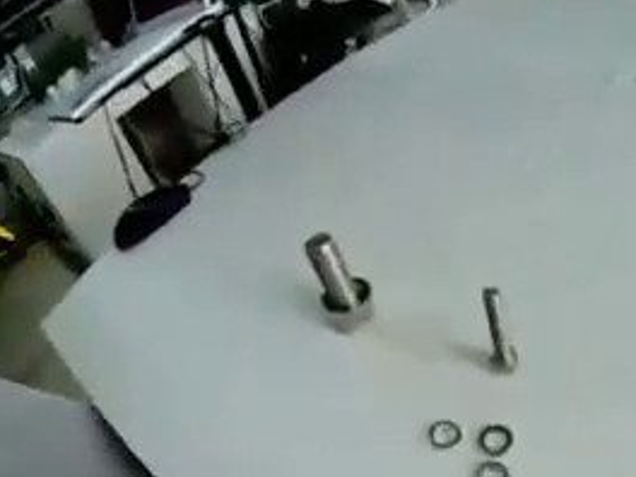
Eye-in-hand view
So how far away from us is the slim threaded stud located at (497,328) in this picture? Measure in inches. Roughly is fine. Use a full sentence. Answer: The estimated depth of the slim threaded stud located at (497,328) from the camera is 10 in.
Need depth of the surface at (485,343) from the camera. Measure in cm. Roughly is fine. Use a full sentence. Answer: Looking through the camera, the surface at (485,343) is about 29 cm away.
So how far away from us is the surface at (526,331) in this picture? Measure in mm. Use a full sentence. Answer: The camera is separated from the surface at (526,331) by 281 mm.
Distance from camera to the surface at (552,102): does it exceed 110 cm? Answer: No.
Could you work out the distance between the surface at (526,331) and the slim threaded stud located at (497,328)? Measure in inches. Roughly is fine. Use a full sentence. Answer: The surface at (526,331) and the slim threaded stud located at (497,328) are 2 in apart.
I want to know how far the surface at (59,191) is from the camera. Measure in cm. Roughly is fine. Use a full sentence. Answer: The distance from the camera to the surface at (59,191) is 191 cm.
